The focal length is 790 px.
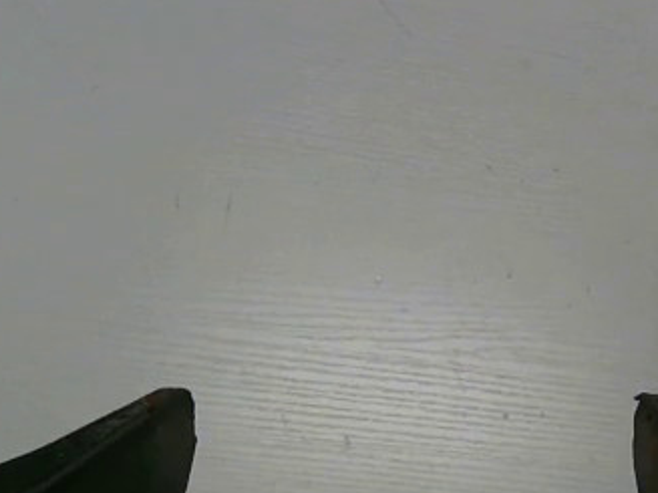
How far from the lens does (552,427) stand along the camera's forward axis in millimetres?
378

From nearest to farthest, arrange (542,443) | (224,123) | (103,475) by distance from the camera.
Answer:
(103,475) → (542,443) → (224,123)

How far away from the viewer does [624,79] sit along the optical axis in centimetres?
44.5

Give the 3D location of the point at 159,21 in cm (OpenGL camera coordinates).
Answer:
(-8.7, 11.7, -44.3)

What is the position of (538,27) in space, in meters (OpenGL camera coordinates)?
(0.121, 0.126, -0.454)

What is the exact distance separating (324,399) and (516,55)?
0.221 m

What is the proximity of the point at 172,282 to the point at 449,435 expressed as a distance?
15.4 centimetres

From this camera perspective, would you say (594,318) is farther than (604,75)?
No

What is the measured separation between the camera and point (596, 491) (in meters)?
0.368

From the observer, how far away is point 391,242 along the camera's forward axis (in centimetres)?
40.7

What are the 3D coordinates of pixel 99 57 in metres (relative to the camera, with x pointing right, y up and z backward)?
(-0.116, 0.096, -0.435)

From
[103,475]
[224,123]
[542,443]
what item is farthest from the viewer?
[224,123]

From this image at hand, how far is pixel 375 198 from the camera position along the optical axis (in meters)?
0.415

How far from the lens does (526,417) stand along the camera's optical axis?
379 mm

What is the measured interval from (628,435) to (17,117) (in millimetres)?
345

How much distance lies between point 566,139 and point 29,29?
11.30 inches

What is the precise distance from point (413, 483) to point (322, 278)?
11.0 cm

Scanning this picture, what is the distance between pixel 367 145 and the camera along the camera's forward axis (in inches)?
16.72

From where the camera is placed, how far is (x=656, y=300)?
40.2 centimetres

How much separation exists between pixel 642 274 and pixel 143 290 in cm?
25.6

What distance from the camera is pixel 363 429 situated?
375 mm

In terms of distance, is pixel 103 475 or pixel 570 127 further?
pixel 570 127

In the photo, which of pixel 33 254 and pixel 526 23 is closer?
pixel 33 254
